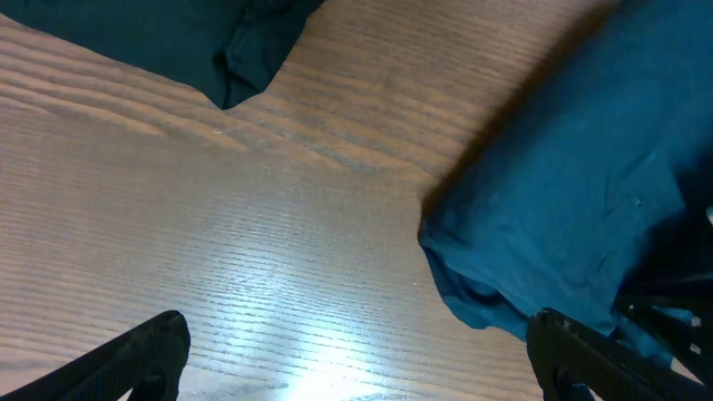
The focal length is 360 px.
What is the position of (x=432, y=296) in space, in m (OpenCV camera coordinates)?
(0.062, 0.080, 0.303)

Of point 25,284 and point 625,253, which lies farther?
point 625,253

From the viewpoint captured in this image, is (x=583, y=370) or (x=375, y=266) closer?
(x=583, y=370)

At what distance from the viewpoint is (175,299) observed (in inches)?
10.92

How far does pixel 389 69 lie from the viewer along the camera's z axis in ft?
0.914

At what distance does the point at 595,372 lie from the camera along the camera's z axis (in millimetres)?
68

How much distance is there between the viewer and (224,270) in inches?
11.01

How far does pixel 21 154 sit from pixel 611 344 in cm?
34.8

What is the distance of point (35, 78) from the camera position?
25.0 centimetres

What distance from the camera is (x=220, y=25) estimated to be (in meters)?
0.217

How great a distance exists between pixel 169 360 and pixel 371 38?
0.832ft

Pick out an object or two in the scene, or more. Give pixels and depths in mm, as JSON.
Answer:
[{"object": "navy shorts", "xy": [568, 191], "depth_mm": 282}, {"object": "dark garment", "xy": [167, 40], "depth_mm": 219}]

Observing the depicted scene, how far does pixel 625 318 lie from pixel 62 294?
1.462 ft

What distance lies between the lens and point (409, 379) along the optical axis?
30.9 centimetres

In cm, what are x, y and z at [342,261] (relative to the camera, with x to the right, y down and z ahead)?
(-1.3, 4.8, 29.0)

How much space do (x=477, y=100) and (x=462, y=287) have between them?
0.151 metres

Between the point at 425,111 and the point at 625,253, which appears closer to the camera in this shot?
the point at 425,111

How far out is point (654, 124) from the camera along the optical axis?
27.7 cm
